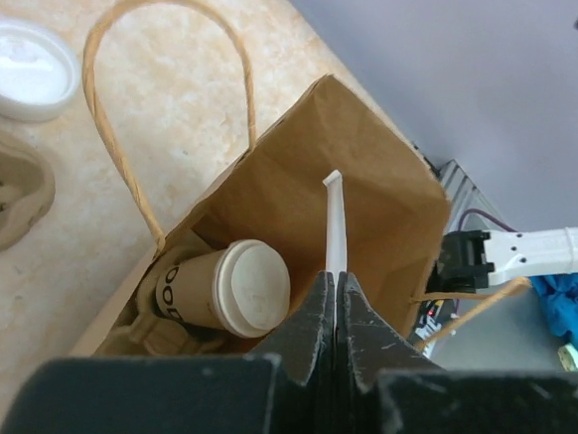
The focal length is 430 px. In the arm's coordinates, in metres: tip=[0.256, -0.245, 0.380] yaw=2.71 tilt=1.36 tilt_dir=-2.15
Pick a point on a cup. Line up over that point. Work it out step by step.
Cup: at (222, 292)
Spot straight below the gripper: (134, 380)
Gap right in the image ≈ 0.033 m
Gap up in the image ≈ 0.060 m
Image right, in the arm's axes = (cos(yaw), sin(yaw)) = (cos(2.71), sin(2.71)) = (-0.908, 0.418)
Image up, in the arm's axes = (-sin(yaw), cos(yaw)) = (-0.418, -0.908)
Move = gap right * image right + gap up * image up = 0.033 * (-0.908, 0.418) + 0.060 * (-0.418, -0.908) = (-0.055, -0.041) m
New position = tip + move = (0.256, -0.245) + (-0.055, -0.041) = (0.201, -0.286) m
Length of the move = sqrt((-0.055)^2 + (-0.041)^2) = 0.069 m
Already lined up (within 0.02 m)? 0.069 >= 0.02, so no
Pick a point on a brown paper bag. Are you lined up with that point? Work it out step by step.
Brown paper bag: at (263, 201)
Spot straight below the gripper: (134, 380)
Gap right in the image ≈ 0.056 m
Gap up in the image ≈ 0.149 m
Image right, in the arm's axes = (cos(yaw), sin(yaw)) = (cos(2.71), sin(2.71)) = (-0.908, 0.418)
Image up, in the arm's axes = (-sin(yaw), cos(yaw)) = (-0.418, -0.908)
Move = gap right * image right + gap up * image up = 0.056 * (-0.908, 0.418) + 0.149 * (-0.418, -0.908) = (-0.113, -0.112) m
New position = tip + move = (0.256, -0.245) + (-0.113, -0.112) = (0.143, -0.357) m
Length of the move = sqrt((-0.113)^2 + (-0.112)^2) = 0.159 m
Lined up (within 0.02 m)? 0.159 >= 0.02, so no
